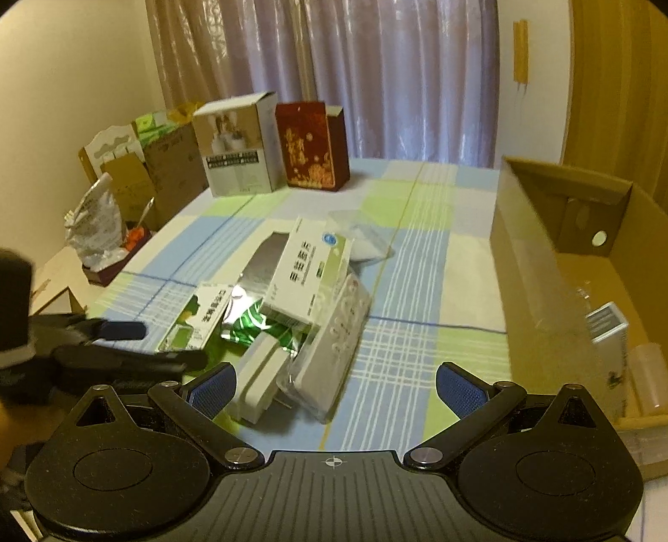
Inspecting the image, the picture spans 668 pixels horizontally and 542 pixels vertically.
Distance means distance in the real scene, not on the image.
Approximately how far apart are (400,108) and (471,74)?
0.384 metres

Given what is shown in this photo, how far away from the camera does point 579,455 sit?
0.141ft

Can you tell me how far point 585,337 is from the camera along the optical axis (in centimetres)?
12.2

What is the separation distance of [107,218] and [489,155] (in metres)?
1.665

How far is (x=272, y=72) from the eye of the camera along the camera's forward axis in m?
1.294

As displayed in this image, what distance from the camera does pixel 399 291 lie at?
0.351 meters

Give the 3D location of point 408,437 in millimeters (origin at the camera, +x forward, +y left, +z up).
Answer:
(218, -58, -129)

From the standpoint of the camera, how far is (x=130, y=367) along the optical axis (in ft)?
0.508

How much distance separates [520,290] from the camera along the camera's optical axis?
25.0 cm

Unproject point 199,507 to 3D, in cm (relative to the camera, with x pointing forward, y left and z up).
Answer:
(3.9, 2.3, -4.0)

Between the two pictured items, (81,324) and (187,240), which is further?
(187,240)

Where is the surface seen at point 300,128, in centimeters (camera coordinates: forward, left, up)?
(50.3, 5.6, 24.5)

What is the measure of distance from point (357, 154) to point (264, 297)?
134.4 cm

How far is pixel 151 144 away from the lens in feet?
3.232

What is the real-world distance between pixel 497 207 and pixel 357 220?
207mm

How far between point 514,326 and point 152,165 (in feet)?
4.036

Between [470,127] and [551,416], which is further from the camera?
[470,127]

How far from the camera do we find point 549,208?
33.9 centimetres

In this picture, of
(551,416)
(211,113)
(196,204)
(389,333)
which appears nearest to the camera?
(551,416)

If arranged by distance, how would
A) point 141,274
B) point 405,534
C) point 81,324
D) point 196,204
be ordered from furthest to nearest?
point 196,204 > point 141,274 > point 81,324 > point 405,534

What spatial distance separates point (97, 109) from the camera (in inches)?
47.57

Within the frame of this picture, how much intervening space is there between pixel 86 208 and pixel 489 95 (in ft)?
5.564

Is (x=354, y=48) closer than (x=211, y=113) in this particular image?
No
